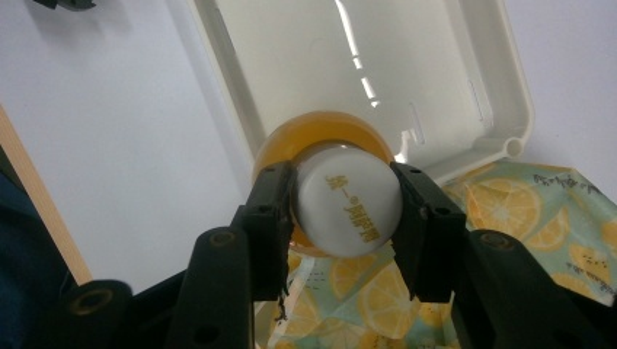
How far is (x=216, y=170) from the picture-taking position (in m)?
0.244

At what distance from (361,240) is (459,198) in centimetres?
14.6

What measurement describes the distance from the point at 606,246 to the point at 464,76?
0.514ft

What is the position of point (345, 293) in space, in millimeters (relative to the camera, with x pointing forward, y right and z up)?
(178, 21, -67)

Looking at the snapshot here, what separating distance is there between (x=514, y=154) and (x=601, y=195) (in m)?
0.055

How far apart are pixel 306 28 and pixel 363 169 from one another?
7.31 inches

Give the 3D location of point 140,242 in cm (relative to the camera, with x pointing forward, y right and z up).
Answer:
(24.2, -12.9, -5.2)

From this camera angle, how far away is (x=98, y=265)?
240 mm

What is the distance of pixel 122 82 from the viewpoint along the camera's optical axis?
0.757 feet

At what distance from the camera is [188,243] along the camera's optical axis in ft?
0.809

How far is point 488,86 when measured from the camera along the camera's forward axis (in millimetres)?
255

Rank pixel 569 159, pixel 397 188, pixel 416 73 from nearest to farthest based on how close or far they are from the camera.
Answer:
1. pixel 397 188
2. pixel 416 73
3. pixel 569 159

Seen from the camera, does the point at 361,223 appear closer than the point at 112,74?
Yes

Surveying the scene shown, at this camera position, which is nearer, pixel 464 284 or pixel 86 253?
pixel 464 284

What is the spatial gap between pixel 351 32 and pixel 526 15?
152 mm

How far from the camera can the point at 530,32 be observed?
0.265 metres

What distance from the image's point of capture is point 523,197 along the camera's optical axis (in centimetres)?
20.5

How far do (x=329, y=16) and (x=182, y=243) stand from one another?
0.686 feet

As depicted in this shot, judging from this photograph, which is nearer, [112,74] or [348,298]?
[348,298]

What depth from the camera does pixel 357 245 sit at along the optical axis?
9.2 centimetres

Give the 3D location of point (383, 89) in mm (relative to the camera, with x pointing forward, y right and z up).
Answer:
(251, 60, 67)

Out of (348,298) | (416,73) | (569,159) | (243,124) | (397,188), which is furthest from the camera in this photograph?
(569,159)

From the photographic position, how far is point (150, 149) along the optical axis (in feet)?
0.778
